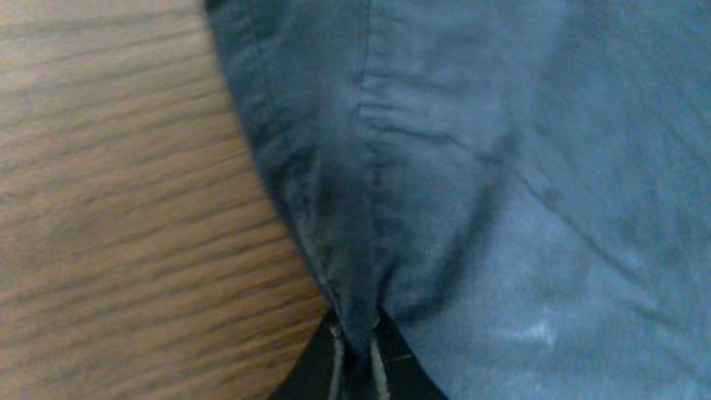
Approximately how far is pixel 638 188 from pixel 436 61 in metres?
0.084

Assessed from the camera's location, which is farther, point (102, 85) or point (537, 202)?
point (537, 202)

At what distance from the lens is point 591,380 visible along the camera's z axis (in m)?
0.110

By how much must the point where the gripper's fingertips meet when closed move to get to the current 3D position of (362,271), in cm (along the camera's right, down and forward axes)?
(0.2, -1.4, 0.6)

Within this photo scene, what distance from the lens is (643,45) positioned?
13.0cm

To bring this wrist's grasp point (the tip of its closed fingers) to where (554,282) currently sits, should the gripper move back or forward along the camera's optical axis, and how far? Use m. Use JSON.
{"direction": "forward", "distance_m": 0.017}

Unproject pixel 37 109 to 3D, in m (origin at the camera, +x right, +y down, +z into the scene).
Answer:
(-0.083, -0.024, 0.092)

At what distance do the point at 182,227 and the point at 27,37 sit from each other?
0.064 meters

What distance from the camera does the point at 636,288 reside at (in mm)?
118

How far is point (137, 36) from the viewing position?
98mm

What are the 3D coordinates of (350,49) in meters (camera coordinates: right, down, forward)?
(-0.002, -0.046, 0.109)

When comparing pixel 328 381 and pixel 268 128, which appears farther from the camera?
pixel 268 128

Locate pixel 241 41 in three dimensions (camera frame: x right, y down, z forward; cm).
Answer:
(-3.4, -4.6, 10.3)

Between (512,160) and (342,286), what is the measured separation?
0.222ft

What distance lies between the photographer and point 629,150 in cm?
12.7

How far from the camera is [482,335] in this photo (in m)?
0.104

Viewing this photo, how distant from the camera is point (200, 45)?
100 mm

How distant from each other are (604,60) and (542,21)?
28 mm

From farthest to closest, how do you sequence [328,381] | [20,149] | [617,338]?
[617,338] > [20,149] > [328,381]

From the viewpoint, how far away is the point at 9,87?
0.301 feet

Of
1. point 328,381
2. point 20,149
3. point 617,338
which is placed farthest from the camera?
point 617,338

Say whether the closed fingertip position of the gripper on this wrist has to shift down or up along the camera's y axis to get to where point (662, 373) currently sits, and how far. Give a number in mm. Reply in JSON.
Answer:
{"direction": "down", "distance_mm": 22}

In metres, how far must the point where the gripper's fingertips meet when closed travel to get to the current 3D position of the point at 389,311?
0.011

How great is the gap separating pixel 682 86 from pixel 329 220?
0.139 meters

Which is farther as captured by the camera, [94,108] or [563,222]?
[563,222]

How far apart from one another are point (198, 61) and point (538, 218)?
0.113 meters

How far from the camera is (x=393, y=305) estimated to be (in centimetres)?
10.1
